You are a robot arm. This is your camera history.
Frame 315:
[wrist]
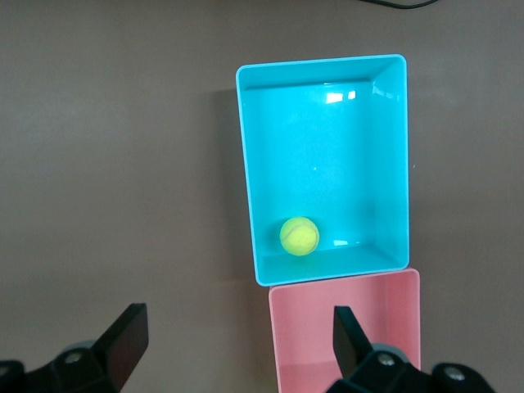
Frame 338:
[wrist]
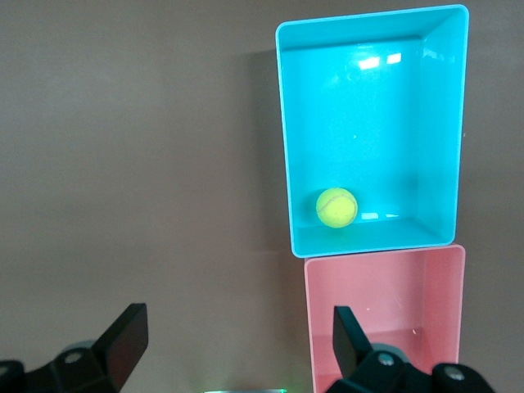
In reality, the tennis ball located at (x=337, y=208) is 6.4 centimeters wide.
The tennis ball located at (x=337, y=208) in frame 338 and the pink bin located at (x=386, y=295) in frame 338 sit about 22.5 centimeters from each other.
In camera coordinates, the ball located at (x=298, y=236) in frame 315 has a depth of 50.8 centimeters.
